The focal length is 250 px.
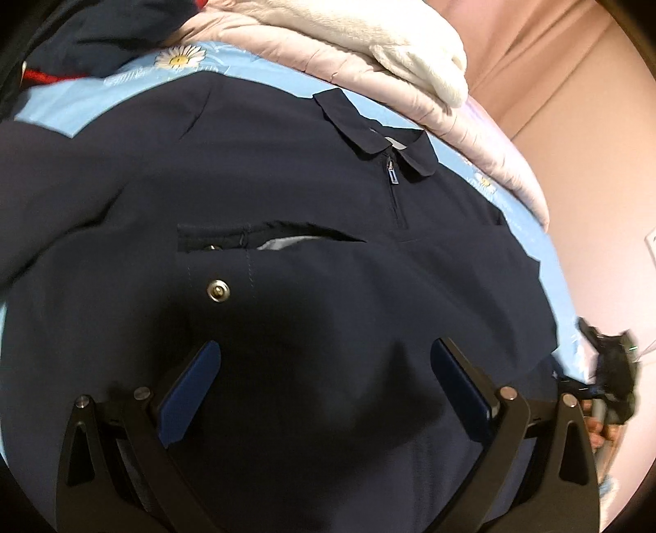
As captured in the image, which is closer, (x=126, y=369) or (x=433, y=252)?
(x=126, y=369)

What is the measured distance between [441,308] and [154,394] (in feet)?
0.549

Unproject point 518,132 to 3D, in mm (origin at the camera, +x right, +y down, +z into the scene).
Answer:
(1063, -760, 899)

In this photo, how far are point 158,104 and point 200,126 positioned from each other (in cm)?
5.4

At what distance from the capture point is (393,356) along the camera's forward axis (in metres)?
0.131

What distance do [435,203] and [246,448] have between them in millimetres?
254

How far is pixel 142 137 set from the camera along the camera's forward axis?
0.406 ft

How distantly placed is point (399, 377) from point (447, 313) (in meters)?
0.062

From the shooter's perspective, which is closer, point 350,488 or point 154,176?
point 350,488

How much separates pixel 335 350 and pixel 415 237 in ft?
0.379

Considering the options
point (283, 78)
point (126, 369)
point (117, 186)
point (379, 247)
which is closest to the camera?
point (126, 369)

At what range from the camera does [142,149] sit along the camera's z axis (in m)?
0.121

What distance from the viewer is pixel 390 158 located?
227 mm

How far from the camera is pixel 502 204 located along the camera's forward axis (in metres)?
0.394

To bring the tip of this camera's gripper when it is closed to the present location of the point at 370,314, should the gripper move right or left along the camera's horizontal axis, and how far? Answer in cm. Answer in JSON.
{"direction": "right", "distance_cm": 2.6}

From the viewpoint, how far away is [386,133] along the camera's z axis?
0.253 metres

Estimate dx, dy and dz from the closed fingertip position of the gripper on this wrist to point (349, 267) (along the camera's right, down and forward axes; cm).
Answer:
(1.5, -3.8, 1.3)

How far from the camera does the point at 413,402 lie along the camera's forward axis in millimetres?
119

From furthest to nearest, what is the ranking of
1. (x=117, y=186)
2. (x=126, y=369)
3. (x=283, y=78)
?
(x=283, y=78), (x=117, y=186), (x=126, y=369)

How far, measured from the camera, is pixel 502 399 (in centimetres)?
6.0

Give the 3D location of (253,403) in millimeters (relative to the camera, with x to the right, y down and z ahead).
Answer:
(-31, 58, 99)

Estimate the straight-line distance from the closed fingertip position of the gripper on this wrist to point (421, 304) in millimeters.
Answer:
68

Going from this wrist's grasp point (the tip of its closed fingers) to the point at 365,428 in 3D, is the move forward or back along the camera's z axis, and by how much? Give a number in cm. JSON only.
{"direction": "back", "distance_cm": 2.4}

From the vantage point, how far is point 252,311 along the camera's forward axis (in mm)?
115

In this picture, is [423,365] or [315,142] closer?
[423,365]

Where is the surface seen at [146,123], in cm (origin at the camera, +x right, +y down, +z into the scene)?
(-13.2, -11.2, 13.0)

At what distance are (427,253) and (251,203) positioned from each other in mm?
131
